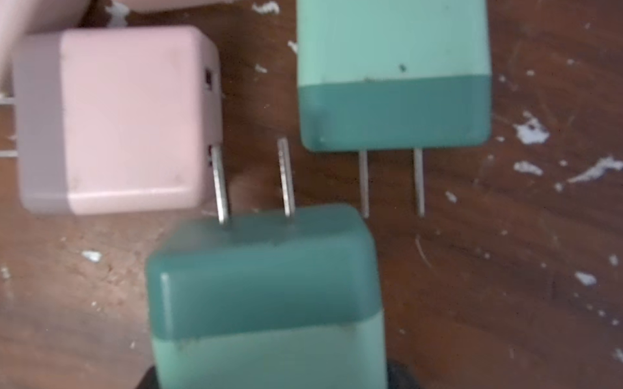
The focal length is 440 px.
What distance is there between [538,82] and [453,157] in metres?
0.030

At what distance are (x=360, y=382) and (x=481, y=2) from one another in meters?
0.079

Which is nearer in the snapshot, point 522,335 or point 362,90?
point 362,90

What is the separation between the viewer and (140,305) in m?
0.133

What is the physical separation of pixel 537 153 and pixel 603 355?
0.053 metres

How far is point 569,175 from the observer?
12.9 centimetres

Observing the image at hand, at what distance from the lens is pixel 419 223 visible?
130 mm

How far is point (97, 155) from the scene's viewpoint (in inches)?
3.95

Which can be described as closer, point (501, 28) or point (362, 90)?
point (362, 90)

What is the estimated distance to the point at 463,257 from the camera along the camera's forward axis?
0.430ft

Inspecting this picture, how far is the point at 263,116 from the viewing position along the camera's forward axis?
126mm

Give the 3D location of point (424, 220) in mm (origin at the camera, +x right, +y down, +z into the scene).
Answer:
(31, 6, 130)

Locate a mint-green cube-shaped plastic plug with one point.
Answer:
[267, 346]

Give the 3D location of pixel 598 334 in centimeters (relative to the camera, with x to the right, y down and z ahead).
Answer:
(7.6, 3.4, 13.2)

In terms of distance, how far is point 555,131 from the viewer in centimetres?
12.8

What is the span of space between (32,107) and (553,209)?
0.458 ft

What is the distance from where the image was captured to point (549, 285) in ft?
0.430
